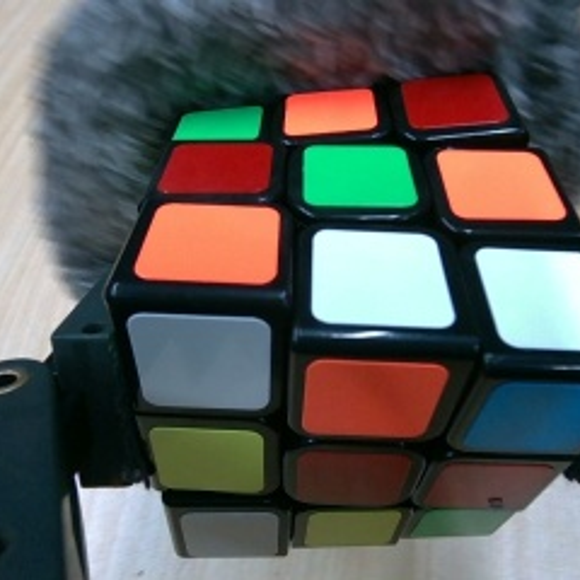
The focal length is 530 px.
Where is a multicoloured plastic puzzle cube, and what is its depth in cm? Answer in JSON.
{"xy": [385, 356], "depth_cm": 6.1}
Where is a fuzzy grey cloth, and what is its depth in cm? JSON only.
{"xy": [151, 59], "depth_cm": 9.8}
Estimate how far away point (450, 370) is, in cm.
6.3
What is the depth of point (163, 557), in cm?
16.3
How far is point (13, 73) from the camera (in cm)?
32.5
